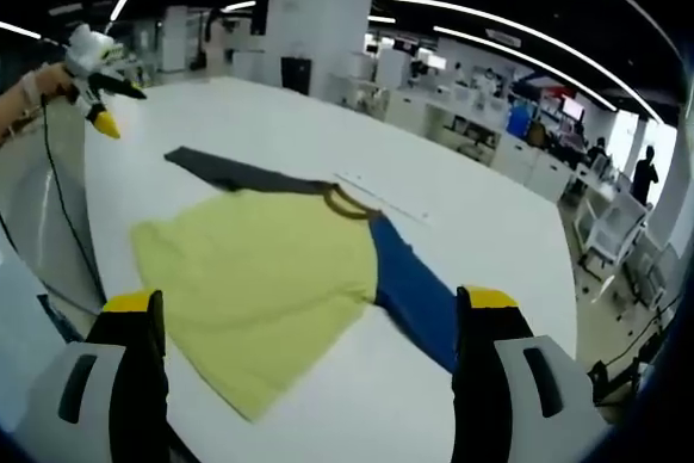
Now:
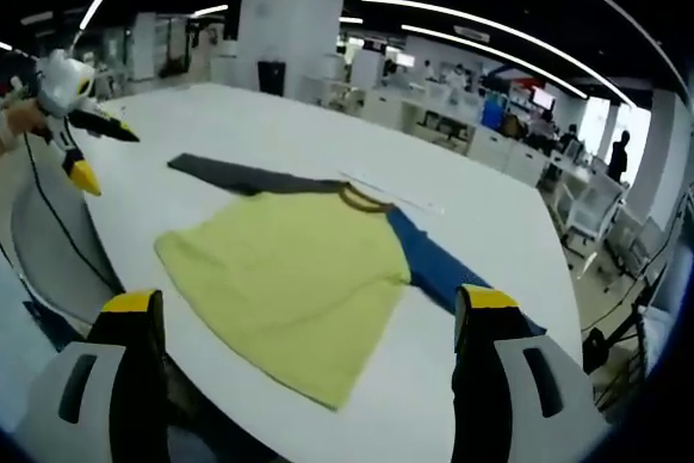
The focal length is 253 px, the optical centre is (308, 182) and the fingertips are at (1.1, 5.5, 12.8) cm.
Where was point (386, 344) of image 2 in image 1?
[328, 363]
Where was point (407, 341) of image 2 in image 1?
[349, 366]
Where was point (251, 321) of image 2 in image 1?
[196, 316]
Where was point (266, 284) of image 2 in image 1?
[221, 282]
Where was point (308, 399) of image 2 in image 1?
[227, 402]
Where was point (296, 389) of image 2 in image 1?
[218, 390]
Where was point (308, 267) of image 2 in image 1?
[267, 270]
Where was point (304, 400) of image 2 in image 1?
[224, 402]
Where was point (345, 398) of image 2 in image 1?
[264, 412]
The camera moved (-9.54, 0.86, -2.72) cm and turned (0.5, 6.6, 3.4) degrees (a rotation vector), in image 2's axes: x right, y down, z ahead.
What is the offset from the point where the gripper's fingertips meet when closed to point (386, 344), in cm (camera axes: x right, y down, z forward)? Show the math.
In image 1: (328, 363)
Lens distortion: too large to triangulate
Estimated depth ≈ 27.2 cm
Right of the camera ≈ 10.4 cm
Down from the camera ≈ 21.3 cm
From the fingertips = (right, down, depth) - fingertips = (10.4, 21.3, 27.2) - (1.1, 5.5, 12.8) = (9.3, 15.8, 14.4) cm
Between the fingers? no
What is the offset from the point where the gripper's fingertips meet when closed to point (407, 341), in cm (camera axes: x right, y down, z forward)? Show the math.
In image 1: (349, 366)
Lens distortion: too large to triangulate
Estimated depth ≈ 27.3 cm
Right of the camera ≈ 13.3 cm
Down from the camera ≈ 21.5 cm
From the fingertips = (right, down, depth) - fingertips = (13.3, 21.5, 27.3) - (1.1, 5.5, 12.8) = (12.2, 16.0, 14.5) cm
Between the fingers? no
